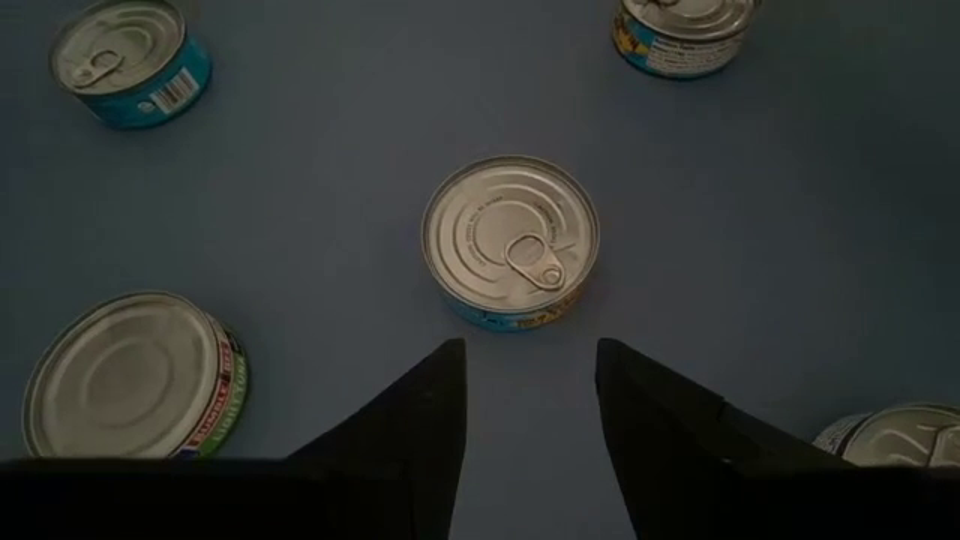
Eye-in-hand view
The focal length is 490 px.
Estimate the straight-line distance from the gripper tips to the tin at <510, 239>. I need it in cm. A rough figure will do. Answer in JSON.
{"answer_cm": 13}
